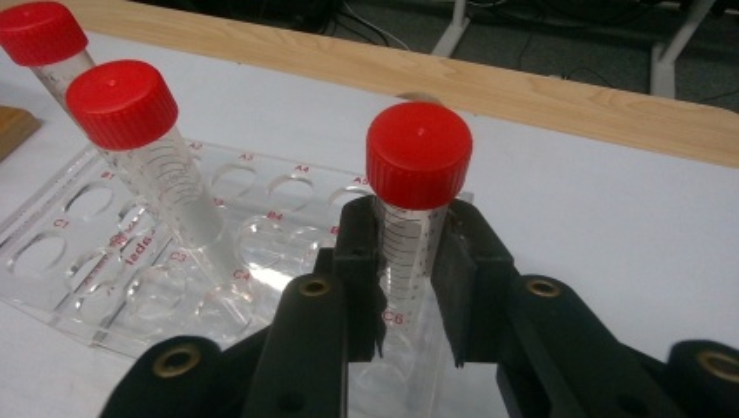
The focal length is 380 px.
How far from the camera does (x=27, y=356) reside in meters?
0.176

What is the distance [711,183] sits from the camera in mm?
226

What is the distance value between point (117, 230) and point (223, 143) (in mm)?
138

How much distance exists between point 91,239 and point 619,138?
32.7 centimetres

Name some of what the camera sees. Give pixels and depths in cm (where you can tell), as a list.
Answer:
- clear rack (79, 262)
- red-capped tube (417, 216): 6.7 cm

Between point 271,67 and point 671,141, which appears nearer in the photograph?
point 671,141

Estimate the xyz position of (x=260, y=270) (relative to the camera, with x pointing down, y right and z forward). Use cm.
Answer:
(2.0, -3.5, 12.2)

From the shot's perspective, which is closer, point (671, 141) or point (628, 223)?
point (628, 223)

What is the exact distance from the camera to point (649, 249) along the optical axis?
0.201m

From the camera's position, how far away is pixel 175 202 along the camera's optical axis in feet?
0.354

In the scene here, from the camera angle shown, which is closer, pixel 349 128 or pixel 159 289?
pixel 159 289

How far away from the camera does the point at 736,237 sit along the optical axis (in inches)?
8.00

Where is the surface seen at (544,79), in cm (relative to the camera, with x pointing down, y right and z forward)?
(-11.3, 15.3, 32.9)

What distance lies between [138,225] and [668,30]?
1999 mm

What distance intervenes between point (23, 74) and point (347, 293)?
1.317 ft

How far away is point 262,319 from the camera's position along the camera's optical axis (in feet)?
0.346

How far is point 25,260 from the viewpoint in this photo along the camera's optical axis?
125mm

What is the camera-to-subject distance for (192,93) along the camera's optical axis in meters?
0.297
